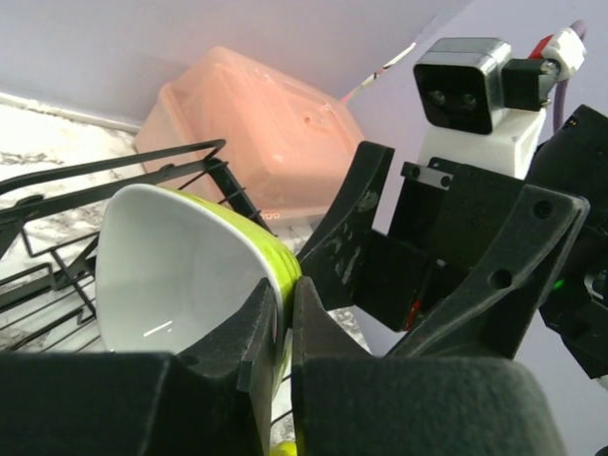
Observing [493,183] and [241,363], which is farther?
[493,183]

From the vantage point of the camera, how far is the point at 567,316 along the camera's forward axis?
242 millimetres

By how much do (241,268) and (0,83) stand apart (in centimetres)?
49.9

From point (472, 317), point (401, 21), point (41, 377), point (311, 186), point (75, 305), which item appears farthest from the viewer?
point (401, 21)

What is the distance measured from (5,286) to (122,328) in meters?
0.28

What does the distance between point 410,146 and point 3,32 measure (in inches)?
26.44

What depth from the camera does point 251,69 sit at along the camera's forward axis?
0.54 metres

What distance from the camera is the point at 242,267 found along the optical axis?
161 mm

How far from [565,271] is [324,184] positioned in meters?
0.42

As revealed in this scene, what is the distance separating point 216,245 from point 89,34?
17.49 inches

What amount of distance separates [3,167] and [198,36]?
294mm

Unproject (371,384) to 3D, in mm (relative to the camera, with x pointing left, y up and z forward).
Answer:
(-6, -13, 32)

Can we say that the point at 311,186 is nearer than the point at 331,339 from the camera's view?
No

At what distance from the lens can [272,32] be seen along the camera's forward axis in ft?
1.96

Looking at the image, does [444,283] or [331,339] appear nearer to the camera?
[331,339]

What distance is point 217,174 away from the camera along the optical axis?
1.018 feet

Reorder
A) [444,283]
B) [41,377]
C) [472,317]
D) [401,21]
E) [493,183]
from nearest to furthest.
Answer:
[41,377], [472,317], [493,183], [444,283], [401,21]

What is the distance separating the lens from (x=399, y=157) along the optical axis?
82.3cm

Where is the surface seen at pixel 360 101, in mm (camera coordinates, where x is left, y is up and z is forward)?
(-125, 278, 864)

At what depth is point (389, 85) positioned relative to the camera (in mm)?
829

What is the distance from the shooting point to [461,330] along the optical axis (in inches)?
6.54

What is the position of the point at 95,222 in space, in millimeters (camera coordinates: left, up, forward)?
(260, 7, 485)

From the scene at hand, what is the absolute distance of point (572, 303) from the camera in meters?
0.24
